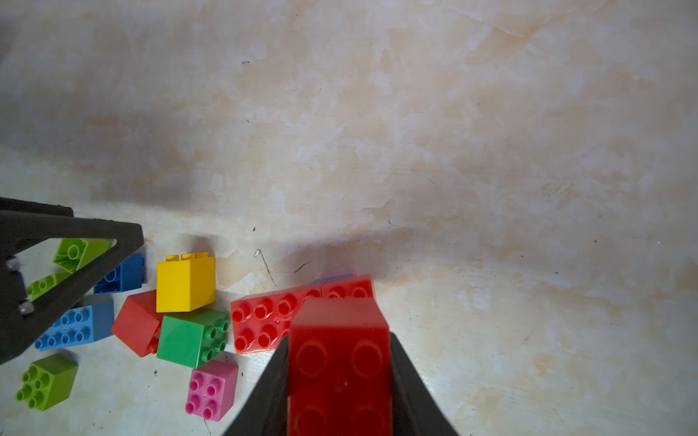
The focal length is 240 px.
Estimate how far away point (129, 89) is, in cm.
27.1
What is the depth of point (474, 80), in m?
0.21
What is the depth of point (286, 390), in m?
0.08
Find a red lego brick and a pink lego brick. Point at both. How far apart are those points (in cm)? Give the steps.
Red lego brick: at (340, 402), depth ~ 7.4 cm
Pink lego brick: at (214, 379), depth ~ 20.1 cm
Gap in the image plane ~ 12.8 cm
Depth gap = 20.1 - 7.4 = 12.7 cm
Total distance = sqrt(gap in the image plane**2 + depth gap**2) = sqrt(12.8**2 + 12.7**2) = 18.0 cm
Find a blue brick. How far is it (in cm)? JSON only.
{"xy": [83, 324], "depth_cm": 22.8}
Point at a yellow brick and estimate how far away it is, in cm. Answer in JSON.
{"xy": [187, 276], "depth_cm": 20.1}
